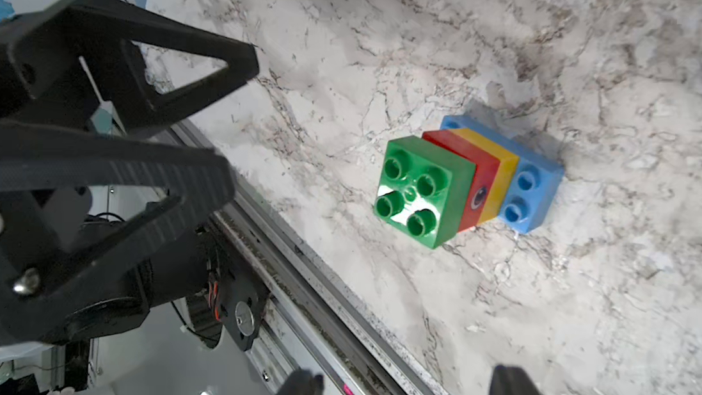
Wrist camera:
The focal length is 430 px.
Question: How wide must the gripper open to fit around the green brick seen at (427,175)?
Answer: 0.04 meters.

Question: Camera-to-blue brick seen at (538,177) range?
Answer: 0.20 meters.

Question: What is the true 3D distance from the green brick seen at (427,175) to the blue brick seen at (538,177)?
Answer: 0.07 meters.

